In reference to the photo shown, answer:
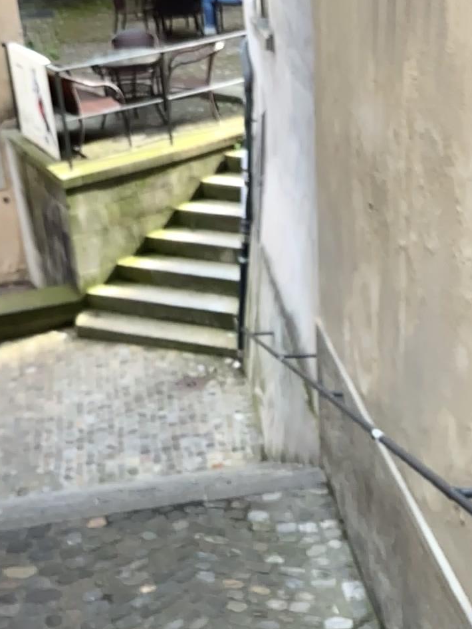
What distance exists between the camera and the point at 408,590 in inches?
132

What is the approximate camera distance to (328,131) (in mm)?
3778

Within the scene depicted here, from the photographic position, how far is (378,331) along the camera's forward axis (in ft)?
11.7

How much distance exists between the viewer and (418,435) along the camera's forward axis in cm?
313

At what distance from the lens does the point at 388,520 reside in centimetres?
361

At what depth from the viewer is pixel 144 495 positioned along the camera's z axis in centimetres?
492

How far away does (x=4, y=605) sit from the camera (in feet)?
13.9

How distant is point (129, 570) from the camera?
14.5 ft
